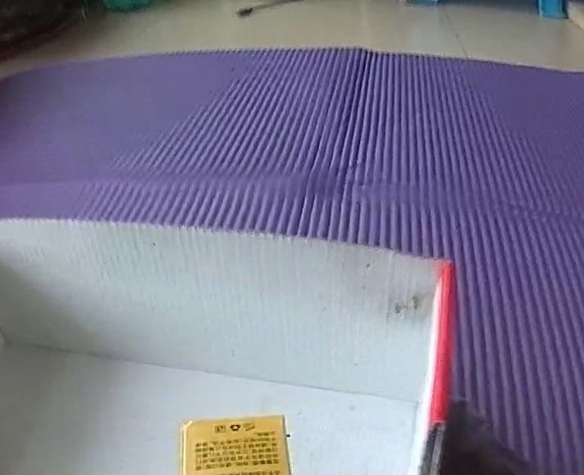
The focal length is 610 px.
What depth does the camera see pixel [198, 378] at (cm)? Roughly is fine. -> Around 35 cm.
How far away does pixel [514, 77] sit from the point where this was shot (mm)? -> Around 821 mm.
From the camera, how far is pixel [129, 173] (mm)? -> Around 616 mm.
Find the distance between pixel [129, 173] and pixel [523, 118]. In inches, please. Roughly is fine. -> Around 18 in.
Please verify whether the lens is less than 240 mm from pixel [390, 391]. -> Nope.
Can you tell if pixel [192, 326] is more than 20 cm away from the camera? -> Yep.
